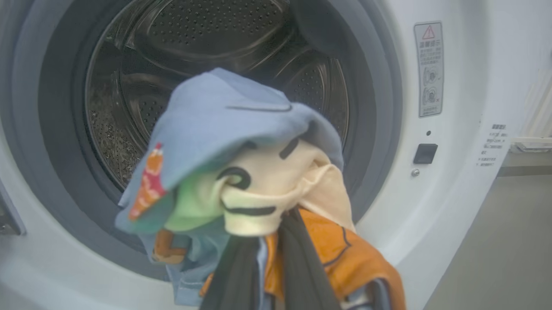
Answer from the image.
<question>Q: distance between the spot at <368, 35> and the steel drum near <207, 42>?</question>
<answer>Best guess: 37.8cm.</answer>
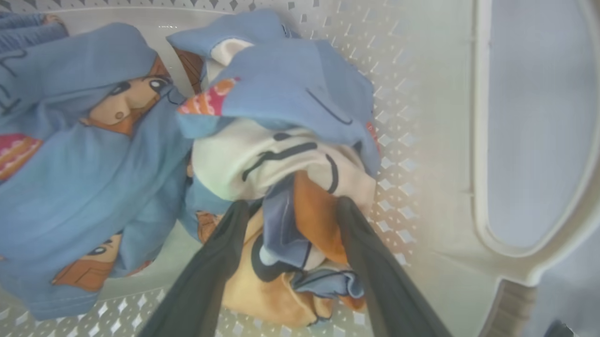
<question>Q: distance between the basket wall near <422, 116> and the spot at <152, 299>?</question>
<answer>Best guess: 20.8cm.</answer>
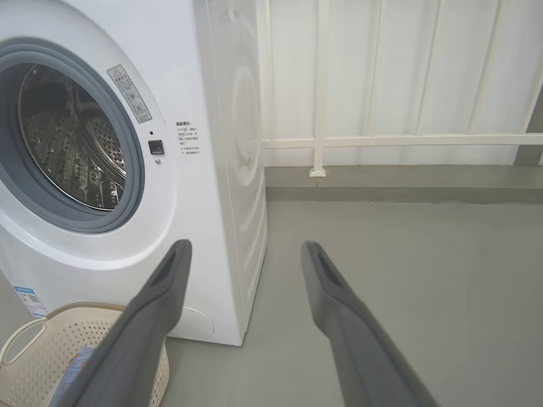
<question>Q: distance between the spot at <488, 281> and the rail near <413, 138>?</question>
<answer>Best guess: 64.9cm.</answer>
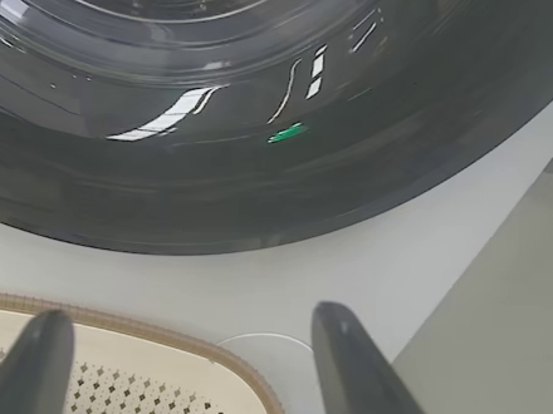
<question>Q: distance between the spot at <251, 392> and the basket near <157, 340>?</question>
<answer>Best guess: 7.9cm.</answer>
